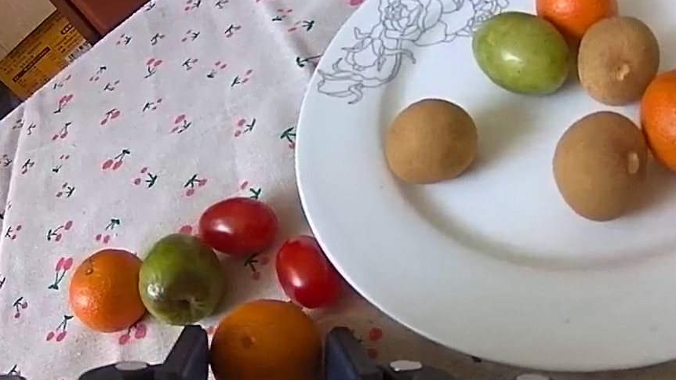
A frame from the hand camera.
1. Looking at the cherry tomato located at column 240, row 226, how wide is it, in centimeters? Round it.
3cm
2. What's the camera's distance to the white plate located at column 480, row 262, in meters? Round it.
0.15m
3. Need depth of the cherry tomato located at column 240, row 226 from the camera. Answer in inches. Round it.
8in
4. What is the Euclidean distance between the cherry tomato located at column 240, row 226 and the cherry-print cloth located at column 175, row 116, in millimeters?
112mm
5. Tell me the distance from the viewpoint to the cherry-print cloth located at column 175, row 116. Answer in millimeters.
294mm
